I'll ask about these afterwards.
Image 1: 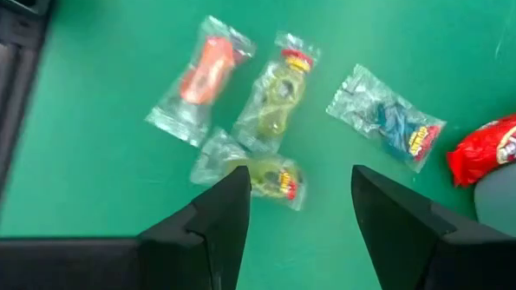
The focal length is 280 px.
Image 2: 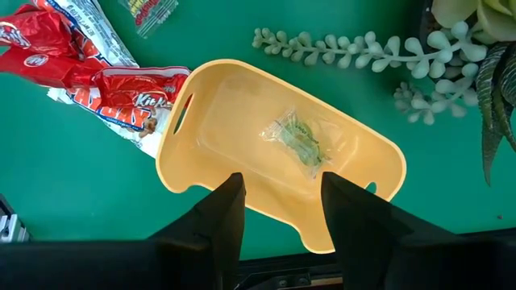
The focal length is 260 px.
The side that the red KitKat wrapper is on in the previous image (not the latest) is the right.
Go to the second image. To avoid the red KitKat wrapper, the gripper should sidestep right.
